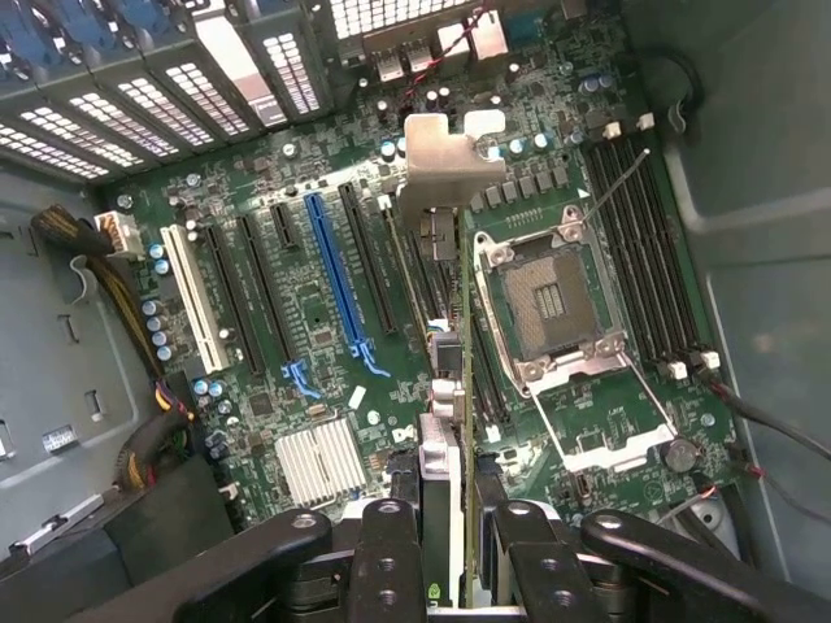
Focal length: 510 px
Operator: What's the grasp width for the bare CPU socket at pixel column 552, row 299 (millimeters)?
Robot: 76 mm
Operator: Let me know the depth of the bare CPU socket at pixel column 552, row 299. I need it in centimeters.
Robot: 30.4 cm
